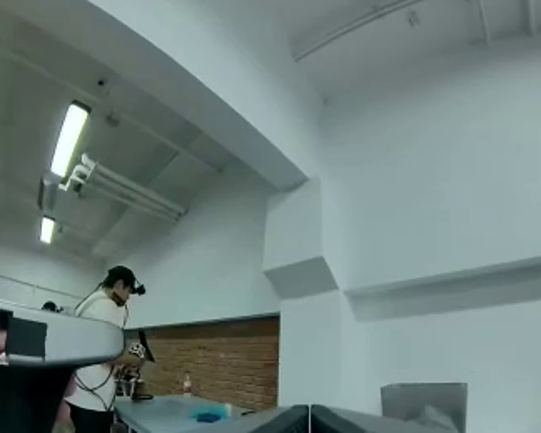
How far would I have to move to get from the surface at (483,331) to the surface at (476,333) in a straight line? Roughly 0.031 meters in a straight line.
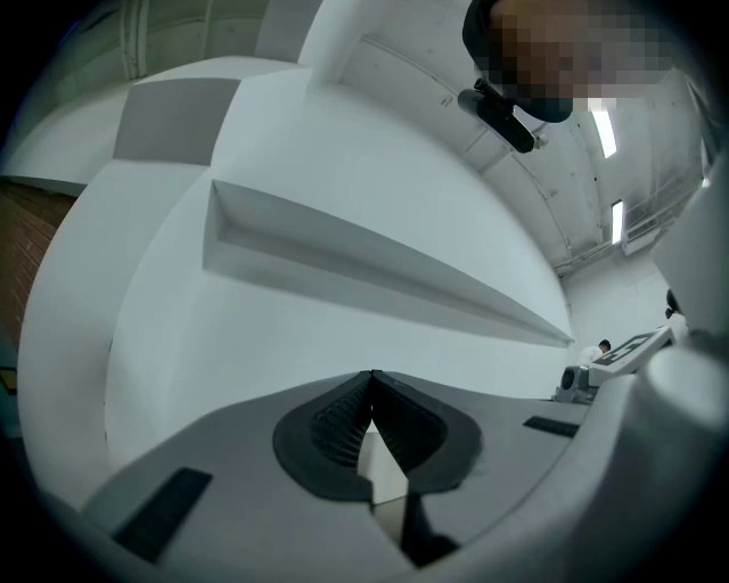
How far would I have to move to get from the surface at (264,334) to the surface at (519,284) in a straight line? Roughly 1.125 meters in a straight line.
